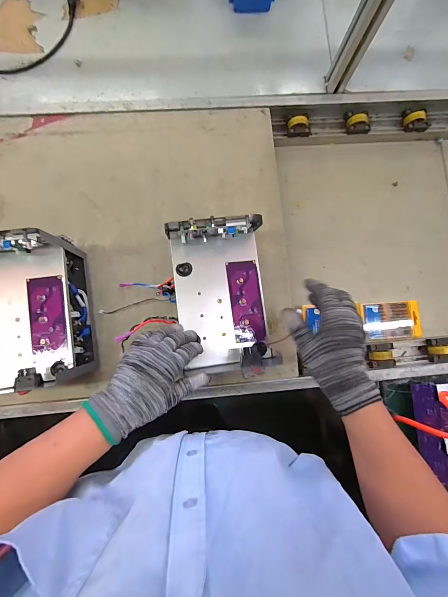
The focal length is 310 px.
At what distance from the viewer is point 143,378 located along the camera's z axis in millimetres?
398

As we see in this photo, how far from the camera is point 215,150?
0.694 meters

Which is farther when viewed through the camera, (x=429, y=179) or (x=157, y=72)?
(x=429, y=179)

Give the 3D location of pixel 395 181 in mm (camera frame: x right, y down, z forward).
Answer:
(435, -298, 798)

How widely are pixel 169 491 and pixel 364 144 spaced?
0.849 m

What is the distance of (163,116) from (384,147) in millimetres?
549

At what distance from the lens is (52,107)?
0.685m

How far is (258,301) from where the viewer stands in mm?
533

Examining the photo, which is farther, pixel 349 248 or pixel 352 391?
pixel 349 248

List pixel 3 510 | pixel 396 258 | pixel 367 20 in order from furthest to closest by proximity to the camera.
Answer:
pixel 396 258 → pixel 367 20 → pixel 3 510

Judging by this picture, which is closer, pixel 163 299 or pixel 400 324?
pixel 163 299

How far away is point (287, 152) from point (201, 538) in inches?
30.15

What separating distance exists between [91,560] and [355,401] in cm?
30.2

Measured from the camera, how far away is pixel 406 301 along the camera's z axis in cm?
74.0

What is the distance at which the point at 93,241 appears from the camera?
2.142 ft

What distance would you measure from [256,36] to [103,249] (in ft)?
2.045

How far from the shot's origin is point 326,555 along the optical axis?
9.19 inches

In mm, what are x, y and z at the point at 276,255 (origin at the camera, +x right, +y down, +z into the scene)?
(113, -93, 673)

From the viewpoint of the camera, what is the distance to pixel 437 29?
91.0cm

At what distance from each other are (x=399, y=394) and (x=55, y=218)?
794 millimetres

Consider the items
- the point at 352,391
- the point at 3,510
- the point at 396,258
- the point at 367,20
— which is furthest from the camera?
the point at 396,258

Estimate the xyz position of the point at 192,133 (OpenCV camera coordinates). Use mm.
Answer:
(-70, -365, 693)

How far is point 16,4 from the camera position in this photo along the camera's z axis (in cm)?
72.3
